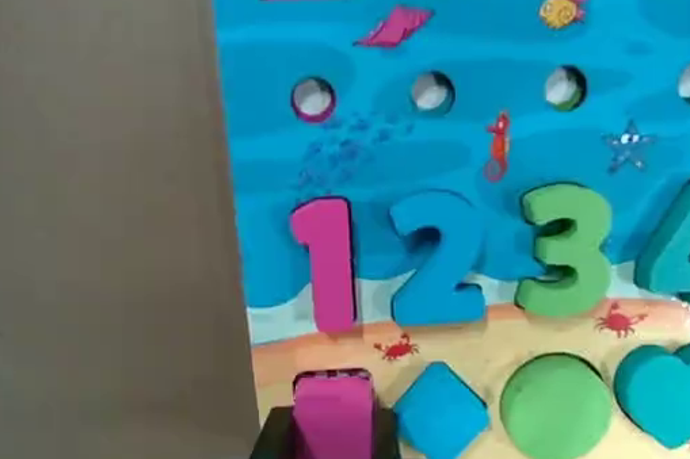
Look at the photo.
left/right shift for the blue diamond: right 3.3 centimetres
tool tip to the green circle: 7.0 centimetres
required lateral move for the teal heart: right
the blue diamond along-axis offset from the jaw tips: 1.0 centimetres
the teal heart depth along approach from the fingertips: 1.3 centimetres
